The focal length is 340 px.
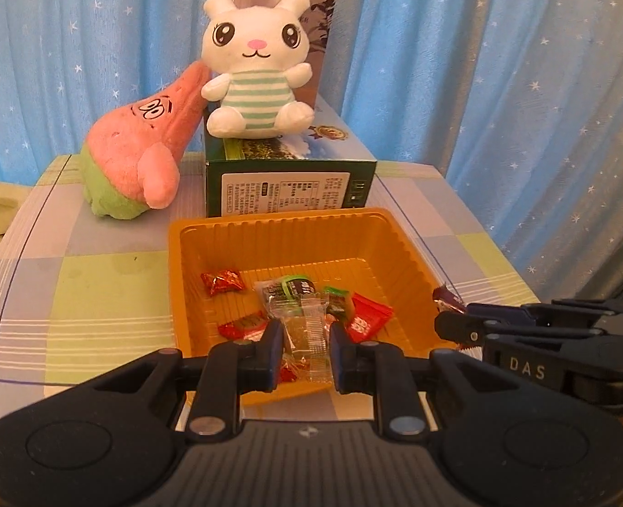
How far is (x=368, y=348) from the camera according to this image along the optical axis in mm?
101

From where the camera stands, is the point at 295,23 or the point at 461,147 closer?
the point at 295,23

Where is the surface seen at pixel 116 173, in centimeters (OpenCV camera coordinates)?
(-24.4, -9.8, 36.9)

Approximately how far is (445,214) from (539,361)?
1.624 ft

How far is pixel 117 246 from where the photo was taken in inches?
15.59

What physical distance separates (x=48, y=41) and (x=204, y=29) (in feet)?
1.377

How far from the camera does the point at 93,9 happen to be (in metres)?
0.453

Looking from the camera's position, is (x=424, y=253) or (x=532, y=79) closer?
(x=424, y=253)

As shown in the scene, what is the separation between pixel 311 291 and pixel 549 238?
0.989 metres

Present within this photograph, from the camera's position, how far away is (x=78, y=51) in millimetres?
526

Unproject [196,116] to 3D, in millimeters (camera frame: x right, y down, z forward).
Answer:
(-162, -192, 434)

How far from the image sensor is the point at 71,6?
1.457ft

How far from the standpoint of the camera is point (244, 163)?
356 millimetres

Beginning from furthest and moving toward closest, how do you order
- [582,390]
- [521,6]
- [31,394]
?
[521,6] → [31,394] → [582,390]

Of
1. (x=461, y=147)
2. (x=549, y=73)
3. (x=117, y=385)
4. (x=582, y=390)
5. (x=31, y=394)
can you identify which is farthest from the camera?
(x=461, y=147)

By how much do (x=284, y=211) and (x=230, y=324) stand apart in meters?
0.158

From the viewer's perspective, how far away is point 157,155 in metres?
0.383

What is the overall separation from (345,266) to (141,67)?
605mm

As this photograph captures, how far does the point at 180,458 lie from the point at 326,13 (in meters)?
0.480

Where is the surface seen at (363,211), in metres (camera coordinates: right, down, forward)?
(0.066, -0.054, 0.431)

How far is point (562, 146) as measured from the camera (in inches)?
27.21

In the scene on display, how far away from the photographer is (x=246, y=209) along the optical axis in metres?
0.399
